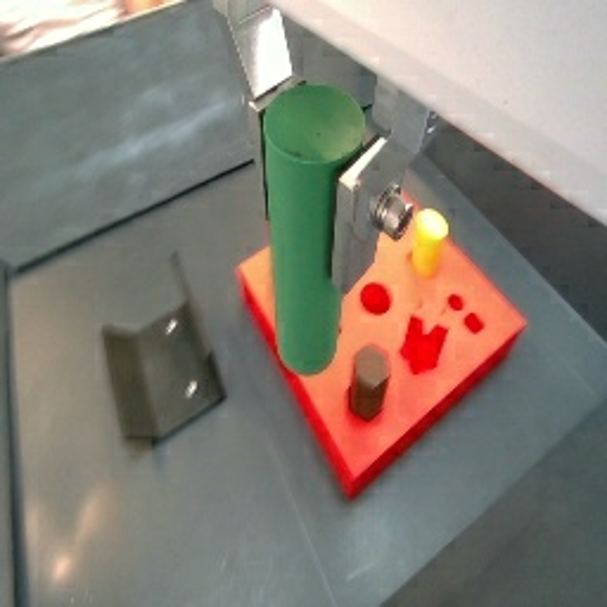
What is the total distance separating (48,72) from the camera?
0.52 metres

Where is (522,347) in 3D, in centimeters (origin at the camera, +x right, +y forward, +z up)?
(26.5, 42.9, -3.9)

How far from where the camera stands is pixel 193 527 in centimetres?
35.4

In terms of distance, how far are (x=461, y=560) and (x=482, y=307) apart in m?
0.19

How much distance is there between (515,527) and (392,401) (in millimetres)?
128

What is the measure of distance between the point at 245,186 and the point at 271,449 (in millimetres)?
330

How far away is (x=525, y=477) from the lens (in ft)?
1.17

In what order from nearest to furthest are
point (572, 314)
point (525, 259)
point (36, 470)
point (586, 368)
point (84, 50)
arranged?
1. point (36, 470)
2. point (586, 368)
3. point (572, 314)
4. point (525, 259)
5. point (84, 50)

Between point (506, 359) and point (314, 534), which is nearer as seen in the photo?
point (314, 534)

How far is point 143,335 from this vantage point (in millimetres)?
454

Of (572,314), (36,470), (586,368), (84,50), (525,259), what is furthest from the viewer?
(84,50)

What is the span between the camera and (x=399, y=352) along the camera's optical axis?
377mm

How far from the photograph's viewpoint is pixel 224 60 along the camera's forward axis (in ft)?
1.95

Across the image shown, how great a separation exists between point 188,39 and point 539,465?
0.63m

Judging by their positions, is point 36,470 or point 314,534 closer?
point 314,534

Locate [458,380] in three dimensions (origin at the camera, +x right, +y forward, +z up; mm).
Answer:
(158, 359, -57)

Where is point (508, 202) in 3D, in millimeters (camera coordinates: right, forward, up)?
(283, 490, 101)

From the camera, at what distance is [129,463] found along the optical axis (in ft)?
1.27

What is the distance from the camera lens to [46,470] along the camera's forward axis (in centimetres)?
38.7

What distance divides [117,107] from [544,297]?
0.62 m

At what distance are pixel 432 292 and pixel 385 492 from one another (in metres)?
0.17

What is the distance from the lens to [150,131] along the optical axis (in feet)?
1.86

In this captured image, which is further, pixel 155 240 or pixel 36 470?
pixel 155 240
